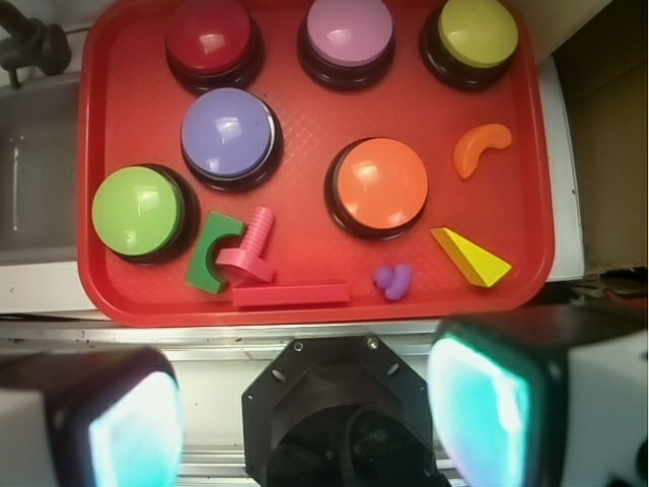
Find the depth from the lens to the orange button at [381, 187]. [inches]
10.7

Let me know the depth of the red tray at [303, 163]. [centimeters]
30.3

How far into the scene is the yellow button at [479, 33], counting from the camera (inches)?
10.7

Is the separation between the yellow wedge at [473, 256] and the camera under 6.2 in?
no

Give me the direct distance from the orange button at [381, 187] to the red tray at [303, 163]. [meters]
0.076

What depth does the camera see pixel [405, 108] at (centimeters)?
30.5

